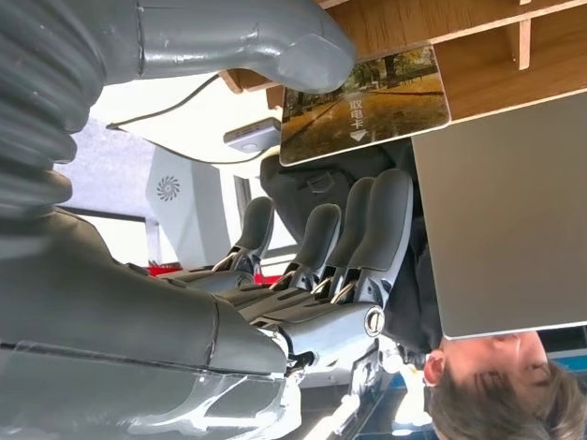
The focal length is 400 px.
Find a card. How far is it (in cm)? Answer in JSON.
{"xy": [387, 107], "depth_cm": 13.0}
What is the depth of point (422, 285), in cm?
59.1
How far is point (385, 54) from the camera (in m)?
0.14
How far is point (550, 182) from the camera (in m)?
0.29
